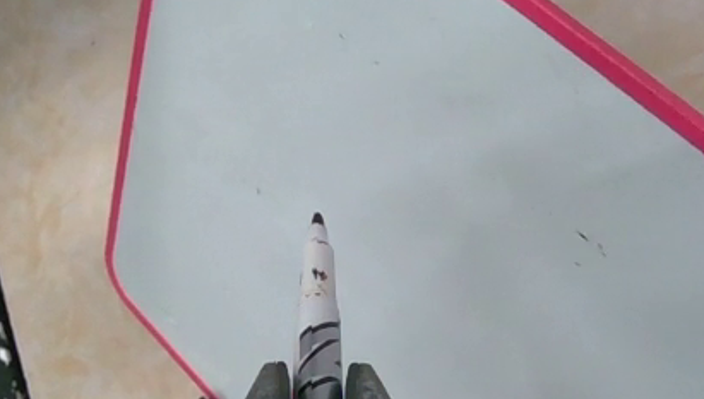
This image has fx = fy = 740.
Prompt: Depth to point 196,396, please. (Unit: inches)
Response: About 16.7 in.

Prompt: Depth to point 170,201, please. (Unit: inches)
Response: About 13.7 in.

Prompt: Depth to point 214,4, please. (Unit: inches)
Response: About 11.1 in.

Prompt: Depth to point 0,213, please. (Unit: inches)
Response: About 19.1 in.

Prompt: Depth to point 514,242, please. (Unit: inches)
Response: About 9.5 in.

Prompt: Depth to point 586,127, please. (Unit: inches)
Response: About 8.3 in.

